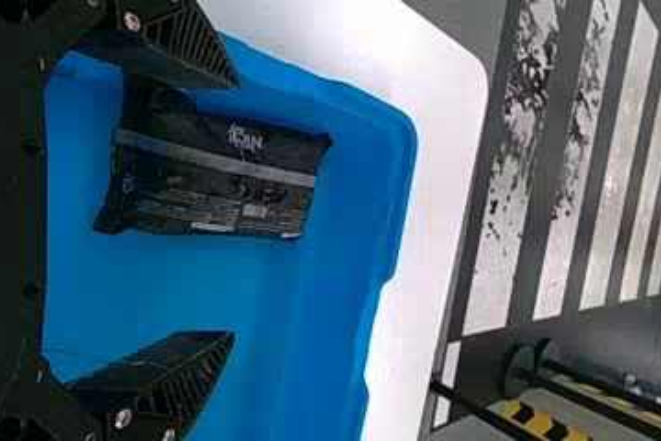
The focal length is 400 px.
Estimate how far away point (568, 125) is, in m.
2.302
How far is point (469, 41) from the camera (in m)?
1.583
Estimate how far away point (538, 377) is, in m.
2.203
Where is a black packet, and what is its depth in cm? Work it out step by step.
Location: (213, 175)
Endpoints: (115, 153), (310, 196)
Apparent size = sqrt((310 - 115)**2 + (196 - 153)**2) = 200 px
Physical size ~ 11.5 cm
Distance from the camera = focal length * physical size / apparent size = 400 * 11.5 / 200 = 23.0 cm
